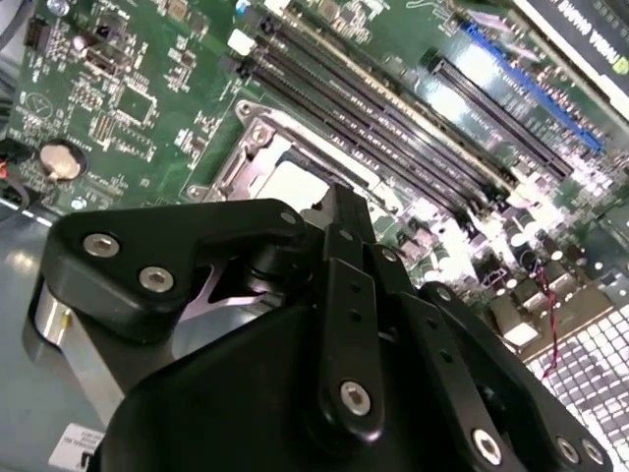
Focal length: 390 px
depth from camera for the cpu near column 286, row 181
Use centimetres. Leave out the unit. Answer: 20.1
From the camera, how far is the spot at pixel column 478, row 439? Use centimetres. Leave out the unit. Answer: 6.7
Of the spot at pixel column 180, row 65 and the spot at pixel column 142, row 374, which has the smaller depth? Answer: spot at pixel column 142, row 374
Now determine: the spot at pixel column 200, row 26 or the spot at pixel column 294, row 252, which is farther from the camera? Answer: spot at pixel column 200, row 26
